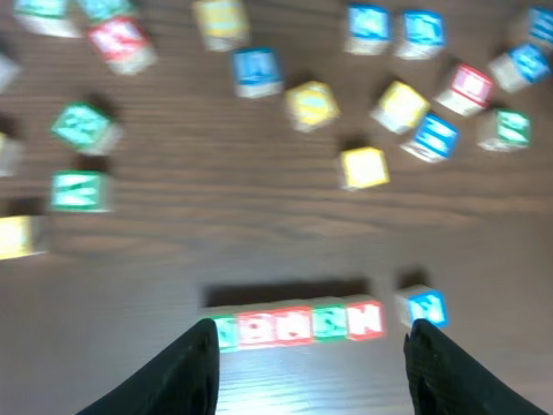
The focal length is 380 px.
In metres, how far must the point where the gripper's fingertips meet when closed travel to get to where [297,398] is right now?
0.280

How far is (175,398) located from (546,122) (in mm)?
444

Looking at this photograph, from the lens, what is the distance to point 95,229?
33.0 cm

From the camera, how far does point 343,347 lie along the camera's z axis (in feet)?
1.125

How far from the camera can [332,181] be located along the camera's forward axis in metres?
0.348

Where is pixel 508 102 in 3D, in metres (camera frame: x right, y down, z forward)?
(0.241, -0.109, 0.366)

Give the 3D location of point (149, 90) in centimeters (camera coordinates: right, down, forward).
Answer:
(-11.0, -10.2, 33.8)

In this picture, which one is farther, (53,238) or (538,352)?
(538,352)

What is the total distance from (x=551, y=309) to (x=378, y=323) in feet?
0.662

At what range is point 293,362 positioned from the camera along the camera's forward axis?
0.339 metres

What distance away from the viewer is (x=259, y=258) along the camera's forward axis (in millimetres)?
340

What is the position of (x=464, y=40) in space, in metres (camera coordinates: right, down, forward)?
(0.193, -0.170, 0.365)

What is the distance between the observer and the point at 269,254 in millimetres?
341

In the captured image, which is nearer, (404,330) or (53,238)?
(53,238)

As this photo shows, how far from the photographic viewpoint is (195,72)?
1.121 ft

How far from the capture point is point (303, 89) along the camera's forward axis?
1.044 ft

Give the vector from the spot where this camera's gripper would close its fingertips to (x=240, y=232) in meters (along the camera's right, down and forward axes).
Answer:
(-0.039, -0.012, 0.244)

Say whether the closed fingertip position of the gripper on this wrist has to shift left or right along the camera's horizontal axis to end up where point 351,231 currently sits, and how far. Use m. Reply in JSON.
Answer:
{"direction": "right", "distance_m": 0.064}

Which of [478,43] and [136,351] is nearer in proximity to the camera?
[136,351]

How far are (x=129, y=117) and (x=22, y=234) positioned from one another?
124mm

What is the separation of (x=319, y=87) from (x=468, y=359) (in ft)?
0.928

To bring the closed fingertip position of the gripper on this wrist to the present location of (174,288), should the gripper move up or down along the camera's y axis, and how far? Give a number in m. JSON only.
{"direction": "down", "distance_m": 0.037}

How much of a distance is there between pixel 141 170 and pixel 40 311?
0.464 ft

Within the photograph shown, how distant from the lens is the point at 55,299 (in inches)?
12.80

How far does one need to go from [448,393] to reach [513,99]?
15.64 inches
